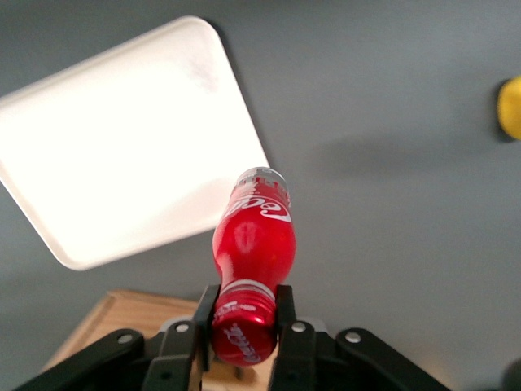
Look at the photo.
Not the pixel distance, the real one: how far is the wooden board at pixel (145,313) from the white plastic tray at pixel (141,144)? Approximately 26.8 centimetres
